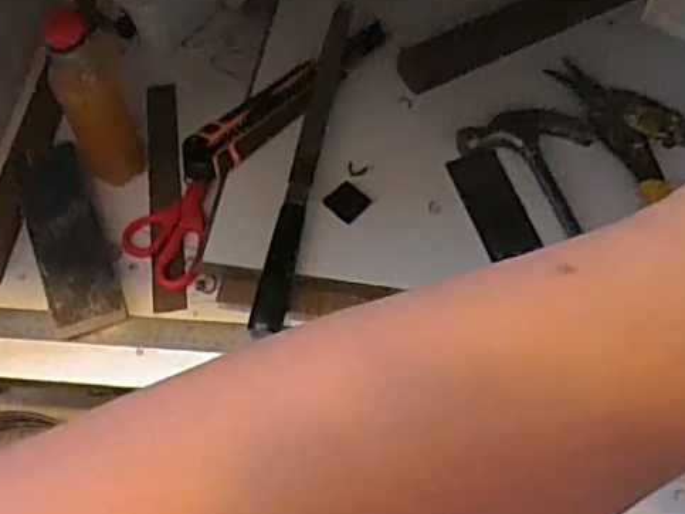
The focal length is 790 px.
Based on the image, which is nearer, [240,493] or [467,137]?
[240,493]

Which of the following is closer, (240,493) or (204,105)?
(240,493)

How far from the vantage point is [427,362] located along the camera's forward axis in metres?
0.163

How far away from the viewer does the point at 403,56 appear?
0.723m

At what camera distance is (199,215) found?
695 mm

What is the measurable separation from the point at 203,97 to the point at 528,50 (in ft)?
1.005

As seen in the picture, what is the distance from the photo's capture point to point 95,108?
70.6cm

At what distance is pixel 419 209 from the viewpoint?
2.134ft

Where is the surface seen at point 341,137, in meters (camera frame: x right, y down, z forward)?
(-0.001, -0.102, 0.677)

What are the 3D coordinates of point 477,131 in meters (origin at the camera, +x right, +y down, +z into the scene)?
(0.113, -0.105, 0.675)

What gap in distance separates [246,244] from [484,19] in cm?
30.4

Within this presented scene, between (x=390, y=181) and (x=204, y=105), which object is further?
(x=204, y=105)

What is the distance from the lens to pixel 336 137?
2.218 ft

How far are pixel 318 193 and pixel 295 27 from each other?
20.4 centimetres

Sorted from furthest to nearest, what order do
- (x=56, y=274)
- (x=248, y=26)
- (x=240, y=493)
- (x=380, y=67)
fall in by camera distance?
1. (x=248, y=26)
2. (x=380, y=67)
3. (x=56, y=274)
4. (x=240, y=493)

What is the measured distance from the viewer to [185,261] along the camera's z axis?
2.227 feet

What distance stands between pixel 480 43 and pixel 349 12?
0.121 meters

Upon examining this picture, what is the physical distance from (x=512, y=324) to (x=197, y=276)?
52.3 cm

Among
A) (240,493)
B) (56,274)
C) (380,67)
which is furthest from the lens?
(380,67)

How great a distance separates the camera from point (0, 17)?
2.310 ft

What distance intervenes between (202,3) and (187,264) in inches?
11.05

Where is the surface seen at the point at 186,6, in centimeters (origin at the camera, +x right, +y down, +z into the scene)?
(-15.4, -24.7, 77.7)

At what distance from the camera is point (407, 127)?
0.686 m
